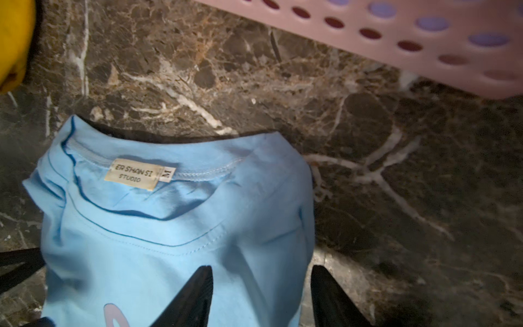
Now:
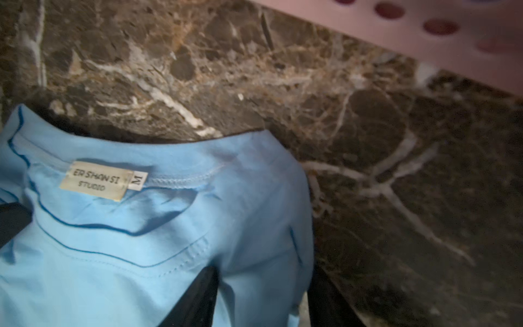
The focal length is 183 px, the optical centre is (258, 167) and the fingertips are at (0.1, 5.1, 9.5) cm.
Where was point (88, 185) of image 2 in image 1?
[126, 177]
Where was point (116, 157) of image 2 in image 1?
[150, 155]
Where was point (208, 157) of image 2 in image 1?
[226, 153]
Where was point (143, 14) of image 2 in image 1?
[172, 33]
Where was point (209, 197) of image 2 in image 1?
[230, 185]
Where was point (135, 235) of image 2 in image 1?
[165, 220]
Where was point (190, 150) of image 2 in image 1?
[210, 147]
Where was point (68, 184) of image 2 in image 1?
[111, 176]
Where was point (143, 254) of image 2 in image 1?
[172, 235]
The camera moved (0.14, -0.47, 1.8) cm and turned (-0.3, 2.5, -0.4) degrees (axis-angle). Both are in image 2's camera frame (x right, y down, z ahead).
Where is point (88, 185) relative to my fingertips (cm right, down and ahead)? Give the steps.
In image 1: (126, 177)
Lens distortion: small
Without the rotation = (126, 177) rotated by (0.3, -2.5, 0.4) degrees = (113, 175)
Parallax in x = 113 − 88 = 25 px
Pixels from centre = 113 − 258 = -145 px
Depth = (focal length × move right − pixels from centre × move ahead) ÷ parallax = (183 × 0.14 − (-145) × 1.8) ÷ 25 = (25.62 − (-261)) ÷ 25 = 286.62 ÷ 25 = 11.5 cm
Right of the camera = (x − centre x) × depth ÷ focal length = (88 − 258) × 11.5 ÷ 183 = -10.7 cm
Down from the camera = (y − centre y) × depth ÷ focal length = (185 − 167) × 11.5 ÷ 183 = 1.1 cm
From the fingertips = (right, down, depth) − fingertips = (-10.7, 1.1, 11.5) − (0.1, 5.1, 9.5) = (-10.8, -4.0, 2.0) cm
Is that point where the fingertips would close? no
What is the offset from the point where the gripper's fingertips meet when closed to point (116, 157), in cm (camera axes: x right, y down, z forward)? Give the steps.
In image 1: (150, 155)
Lens distortion: small
Without the rotation = (150, 155) rotated by (0.3, -2.5, 0.4) degrees = (139, 153)
Parallax in x = 139 − 116 = 23 px
Pixels from centre = 139 − 258 = -119 px
Depth = (focal length × move right − pixels from centre × move ahead) ÷ parallax = (183 × 0.14 − (-119) × 1.8) ÷ 23 = (25.62 − (-214.2)) ÷ 23 = 239.82 ÷ 23 = 10.4 cm
Right of the camera = (x − centre x) × depth ÷ focal length = (116 − 258) × 10.4 ÷ 183 = -8.1 cm
Down from the camera = (y − centre y) × depth ÷ focal length = (157 − 167) × 10.4 ÷ 183 = -0.6 cm
From the fingertips = (right, down, depth) − fingertips = (-8.1, -0.6, 10.4) − (0.1, 5.1, 9.5) = (-8.2, -5.7, 0.9) cm
Is that point where the fingertips would close? no
